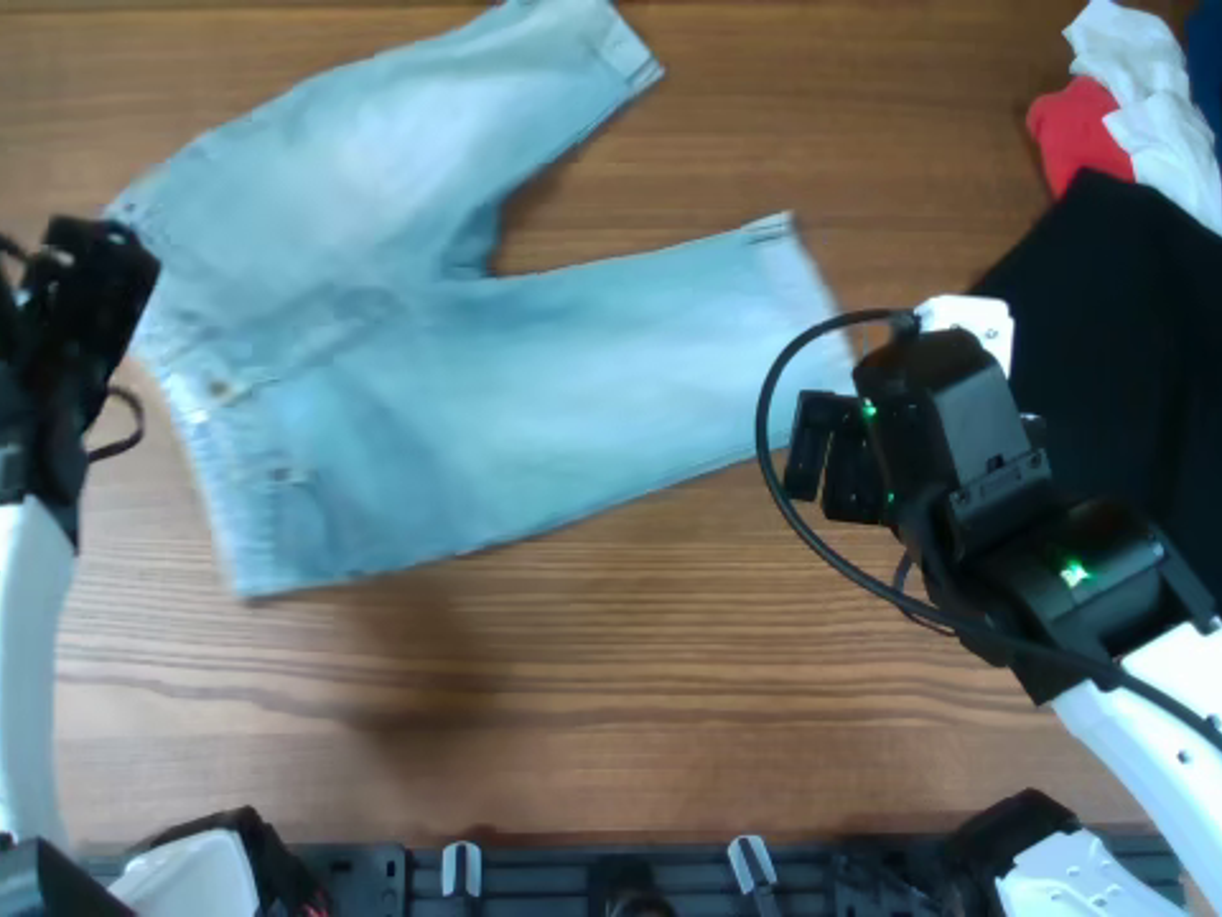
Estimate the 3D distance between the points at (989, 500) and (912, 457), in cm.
3.8
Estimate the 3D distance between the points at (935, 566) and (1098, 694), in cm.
8.9
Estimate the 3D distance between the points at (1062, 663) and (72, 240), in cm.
58.3
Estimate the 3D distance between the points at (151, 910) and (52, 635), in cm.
13.7
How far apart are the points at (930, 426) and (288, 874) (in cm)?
48.2
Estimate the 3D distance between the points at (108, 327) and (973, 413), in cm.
49.2
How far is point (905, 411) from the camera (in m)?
0.523
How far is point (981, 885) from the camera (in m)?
0.690
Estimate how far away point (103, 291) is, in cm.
68.1
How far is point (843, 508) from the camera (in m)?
0.652
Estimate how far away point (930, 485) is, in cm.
53.4
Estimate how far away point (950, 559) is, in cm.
52.0
